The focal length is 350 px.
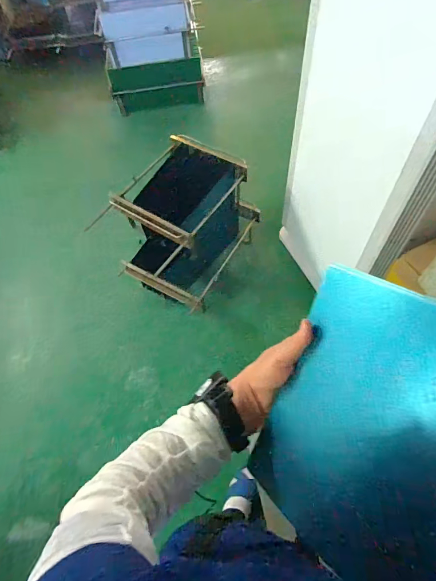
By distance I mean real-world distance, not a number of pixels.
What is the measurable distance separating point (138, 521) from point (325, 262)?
140.2 centimetres

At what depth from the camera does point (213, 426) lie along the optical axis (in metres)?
0.43

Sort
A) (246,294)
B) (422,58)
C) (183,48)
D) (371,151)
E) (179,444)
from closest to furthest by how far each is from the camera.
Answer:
(179,444) → (422,58) → (371,151) → (246,294) → (183,48)

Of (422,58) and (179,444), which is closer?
(179,444)

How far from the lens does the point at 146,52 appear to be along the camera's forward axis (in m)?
2.14

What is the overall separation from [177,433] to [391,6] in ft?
3.50

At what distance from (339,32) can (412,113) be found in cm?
31.0

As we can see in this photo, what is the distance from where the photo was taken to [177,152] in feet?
5.11

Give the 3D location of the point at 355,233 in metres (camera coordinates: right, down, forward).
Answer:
(0.545, -0.231, 1.394)

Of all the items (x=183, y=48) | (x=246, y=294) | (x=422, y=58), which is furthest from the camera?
(x=183, y=48)

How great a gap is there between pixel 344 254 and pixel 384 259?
0.33m

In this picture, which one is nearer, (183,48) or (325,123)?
(325,123)

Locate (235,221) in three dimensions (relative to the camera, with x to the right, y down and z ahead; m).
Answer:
(0.084, -0.338, 1.682)

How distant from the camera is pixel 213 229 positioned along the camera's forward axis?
1.63 metres

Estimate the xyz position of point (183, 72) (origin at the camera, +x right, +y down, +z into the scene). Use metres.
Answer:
(-0.240, -1.514, 2.332)

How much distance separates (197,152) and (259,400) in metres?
1.36

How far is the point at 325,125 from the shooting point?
3.940 feet

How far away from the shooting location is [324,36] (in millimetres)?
988

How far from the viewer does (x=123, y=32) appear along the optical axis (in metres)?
2.04

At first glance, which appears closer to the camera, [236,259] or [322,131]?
[322,131]

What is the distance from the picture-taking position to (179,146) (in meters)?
1.54

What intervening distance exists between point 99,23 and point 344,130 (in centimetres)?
176.1

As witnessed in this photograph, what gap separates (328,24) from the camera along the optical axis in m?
0.95
